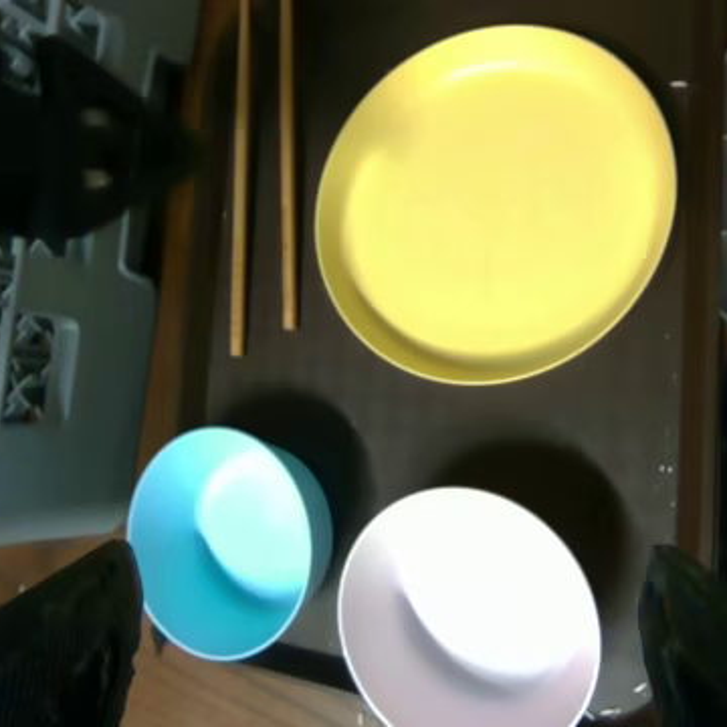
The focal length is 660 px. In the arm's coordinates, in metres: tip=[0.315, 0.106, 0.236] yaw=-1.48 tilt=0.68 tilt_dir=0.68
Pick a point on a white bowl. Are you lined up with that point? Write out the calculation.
White bowl: at (471, 635)
Going straight down, the gripper lands at: (590, 491)
Offset right in the picture: about -0.057 m
Offset up in the picture: about -0.071 m
Picture right, in the arm's axes = (cos(yaw), sin(yaw)) = (cos(-1.48), sin(-1.48)) = (0.091, -0.996)
Picture up, in the arm's axes = (-sin(yaw), cos(yaw)) = (0.996, 0.091)
Move = offset right * picture right + offset up * picture up = -0.057 * (0.091, -0.996) + (-0.071) * (0.996, 0.091) = (-0.076, 0.050) m
Target = tip + move = (0.315, 0.106) + (-0.076, 0.050) = (0.239, 0.156) m
Length of the move = sqrt((-0.076)^2 + 0.050^2) = 0.091 m
Lined up (within 0.02 m)? 0.091 >= 0.02, so no
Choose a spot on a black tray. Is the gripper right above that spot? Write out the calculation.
Black tray: at (560, 441)
Going straight down, the gripper lands at: (590, 491)
Offset right in the picture: about -0.014 m
Offset up in the picture: about 0.024 m
Picture right, in the arm's axes = (cos(yaw), sin(yaw)) = (cos(-1.48), sin(-1.48)) = (0.091, -0.996)
Picture up, in the arm's axes = (-sin(yaw), cos(yaw)) = (0.996, 0.091)
Move = offset right * picture right + offset up * picture up = -0.014 * (0.091, -0.996) + 0.024 * (0.996, 0.091) = (0.023, 0.016) m
Target = tip + move = (0.315, 0.106) + (0.023, 0.016) = (0.338, 0.122) m
Length of the move = sqrt(0.023^2 + 0.016^2) = 0.028 m
Lined up (within 0.02 m)? 0.028 >= 0.02, so no
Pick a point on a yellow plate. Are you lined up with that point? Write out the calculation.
Yellow plate: at (497, 198)
Going straight down, the gripper lands at: (590, 491)
Offset right in the picture: about -0.041 m
Offset up in the picture: about 0.151 m
Picture right, in the arm's axes = (cos(yaw), sin(yaw)) = (cos(-1.48), sin(-1.48)) = (0.091, -0.996)
Picture up, in the arm's axes = (-sin(yaw), cos(yaw)) = (0.996, 0.091)
Move = offset right * picture right + offset up * picture up = -0.041 * (0.091, -0.996) + 0.151 * (0.996, 0.091) = (0.147, 0.055) m
Target = tip + move = (0.315, 0.106) + (0.147, 0.055) = (0.462, 0.161) m
Length of the move = sqrt(0.147^2 + 0.055^2) = 0.157 m
Lined up (within 0.02 m)? 0.157 >= 0.02, so no
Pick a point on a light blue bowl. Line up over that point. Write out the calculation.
Light blue bowl: at (229, 522)
Going straight down, the gripper lands at: (590, 491)
Offset right in the picture: about -0.209 m
Offset up in the picture: about -0.025 m
Picture right, in the arm's axes = (cos(yaw), sin(yaw)) = (cos(-1.48), sin(-1.48)) = (0.091, -0.996)
Picture up, in the arm's axes = (-sin(yaw), cos(yaw)) = (0.996, 0.091)
Move = offset right * picture right + offset up * picture up = -0.209 * (0.091, -0.996) + (-0.025) * (0.996, 0.091) = (-0.044, 0.206) m
Target = tip + move = (0.315, 0.106) + (-0.044, 0.206) = (0.271, 0.312) m
Length of the move = sqrt((-0.044)^2 + 0.206^2) = 0.211 m
Lined up already (within 0.02 m)? 0.211 >= 0.02, so no
